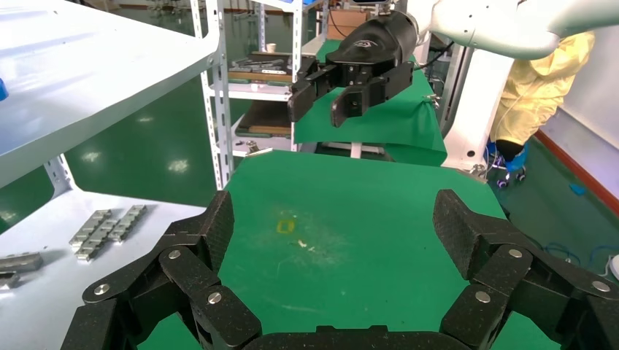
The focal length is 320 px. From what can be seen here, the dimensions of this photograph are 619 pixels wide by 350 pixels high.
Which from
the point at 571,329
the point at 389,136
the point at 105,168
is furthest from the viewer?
the point at 105,168

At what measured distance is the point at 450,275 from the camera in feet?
1.698

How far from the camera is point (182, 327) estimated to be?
41.6 cm

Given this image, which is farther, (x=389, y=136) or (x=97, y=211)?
(x=389, y=136)

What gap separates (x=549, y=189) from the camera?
2292 millimetres

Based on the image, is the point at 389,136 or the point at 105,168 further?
the point at 105,168

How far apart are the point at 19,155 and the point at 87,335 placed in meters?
0.254

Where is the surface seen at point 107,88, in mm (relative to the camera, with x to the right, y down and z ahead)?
(-239, -107, 371)

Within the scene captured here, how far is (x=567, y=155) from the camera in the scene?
255.8 cm

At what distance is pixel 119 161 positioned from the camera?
85.80 inches

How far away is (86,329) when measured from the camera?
0.079m

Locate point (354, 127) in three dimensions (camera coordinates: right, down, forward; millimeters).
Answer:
(186, -219, 1340)

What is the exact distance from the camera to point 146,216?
2.486 ft

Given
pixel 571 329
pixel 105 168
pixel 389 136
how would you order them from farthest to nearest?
pixel 105 168 > pixel 389 136 > pixel 571 329

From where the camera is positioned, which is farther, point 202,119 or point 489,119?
point 202,119

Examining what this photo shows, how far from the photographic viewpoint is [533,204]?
2124mm

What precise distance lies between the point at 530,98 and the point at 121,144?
276.4 cm

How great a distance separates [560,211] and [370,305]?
7.393 ft

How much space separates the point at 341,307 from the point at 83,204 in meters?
0.693

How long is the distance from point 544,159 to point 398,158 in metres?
2.047

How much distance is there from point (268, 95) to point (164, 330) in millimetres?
1245

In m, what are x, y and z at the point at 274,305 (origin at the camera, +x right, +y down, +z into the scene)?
(-0.051, 0.180, 0.450)

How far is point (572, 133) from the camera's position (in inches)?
99.97
